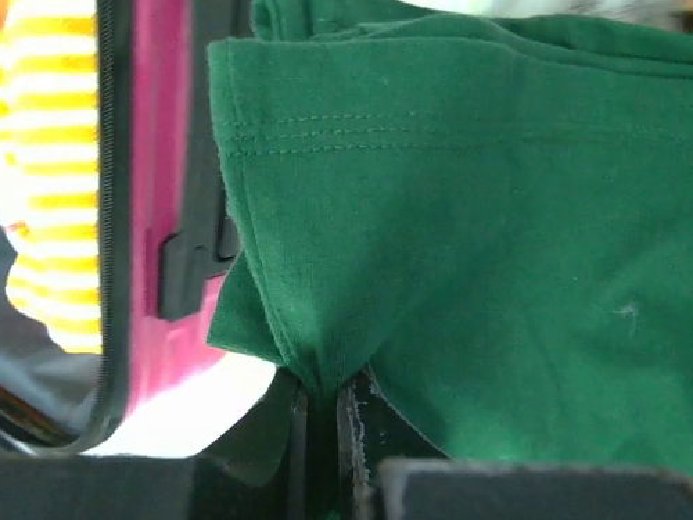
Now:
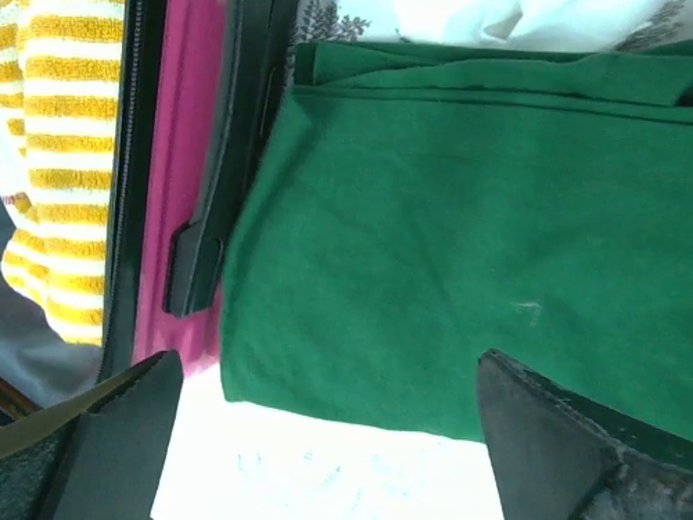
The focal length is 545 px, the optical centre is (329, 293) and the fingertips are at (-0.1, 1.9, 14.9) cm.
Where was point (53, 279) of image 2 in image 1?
[53, 296]
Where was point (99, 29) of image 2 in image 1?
[76, 63]
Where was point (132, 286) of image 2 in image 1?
[126, 296]
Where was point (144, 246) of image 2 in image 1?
[133, 257]
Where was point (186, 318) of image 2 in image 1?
[179, 322]
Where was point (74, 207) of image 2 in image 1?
[67, 228]
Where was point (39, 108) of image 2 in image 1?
[30, 139]
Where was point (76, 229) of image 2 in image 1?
[71, 247]
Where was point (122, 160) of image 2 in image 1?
[106, 180]
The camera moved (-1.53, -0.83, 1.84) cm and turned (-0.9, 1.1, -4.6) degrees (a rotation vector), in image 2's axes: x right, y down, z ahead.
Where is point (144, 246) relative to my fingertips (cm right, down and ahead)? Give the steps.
In image 1: (133, 257)
Lens distortion: small
With the camera's turn undone = (133, 257) rotated by (0.9, -1.1, 4.6) degrees = (125, 232)
Shift in x = 125 - 144 = -19 px
Pixels from centre = 125 - 329 = -204 px
Depth = (focal length × move right - pixels from centre × move ahead) / shift = (545 × (-1.53) - (-204) × 1.84) / (-19) = (-833.85 - (-375.36)) / (-19) = -458.49 / (-19) = 24.1 cm
Right of the camera = (x - centre x) × depth / focal length = (144 - 329) × 24.1 / 545 = -8.2 cm
Down from the camera = (y - centre y) × depth / focal length = (246 - 293) × 24.1 / 545 = -2.1 cm
From the fingertips = (right, down, depth) - fingertips = (-8.2, -2.1, 24.1) - (-0.1, 1.9, 14.9) = (-8.1, -4.0, 9.2) cm
Is that point where the fingertips would close? no
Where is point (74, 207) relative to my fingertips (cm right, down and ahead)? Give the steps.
In image 1: (67, 228)
Lens distortion: small
With the camera's turn undone = (67, 228) rotated by (0.9, -1.1, 4.6) degrees = (60, 197)
Shift in x = 60 - 74 = -14 px
Pixels from centre = 60 - 329 = -269 px
Depth = (focal length × move right - pixels from centre × move ahead) / shift = (545 × (-1.53) - (-269) × 1.84) / (-14) = (-833.85 - (-494.96)) / (-14) = -338.89 / (-14) = 24.2 cm
Right of the camera = (x - centre x) × depth / focal length = (74 - 329) × 24.2 / 545 = -11.3 cm
Down from the camera = (y - centre y) × depth / focal length = (207 - 293) × 24.2 / 545 = -3.8 cm
From the fingertips = (right, down, depth) - fingertips = (-11.3, -3.8, 24.2) - (-0.1, 1.9, 14.9) = (-11.2, -5.7, 9.3) cm
Is that point where the fingertips would close? no
